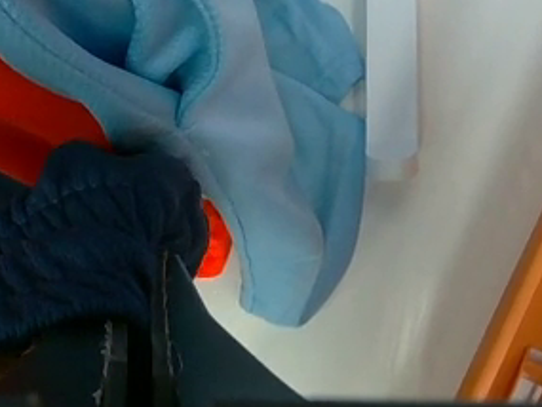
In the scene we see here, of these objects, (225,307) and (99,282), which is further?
(225,307)

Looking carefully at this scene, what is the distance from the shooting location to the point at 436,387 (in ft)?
1.460

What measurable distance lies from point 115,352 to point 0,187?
43.4 cm

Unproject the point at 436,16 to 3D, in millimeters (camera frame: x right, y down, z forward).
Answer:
(100, -115, 474)

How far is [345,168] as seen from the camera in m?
0.449

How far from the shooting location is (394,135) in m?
0.444

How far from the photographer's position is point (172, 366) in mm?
88

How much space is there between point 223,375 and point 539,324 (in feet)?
1.232

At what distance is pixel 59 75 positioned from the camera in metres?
0.138

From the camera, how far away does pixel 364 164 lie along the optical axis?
0.453 metres

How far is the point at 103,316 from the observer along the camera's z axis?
104mm

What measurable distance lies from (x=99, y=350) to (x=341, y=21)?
406mm

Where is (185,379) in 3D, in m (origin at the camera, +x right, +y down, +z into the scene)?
(-0.010, 0.020, 0.084)

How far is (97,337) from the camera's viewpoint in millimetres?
97

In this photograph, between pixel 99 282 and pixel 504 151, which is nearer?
pixel 99 282

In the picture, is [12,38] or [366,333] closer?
[12,38]

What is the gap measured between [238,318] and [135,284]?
1.148 feet
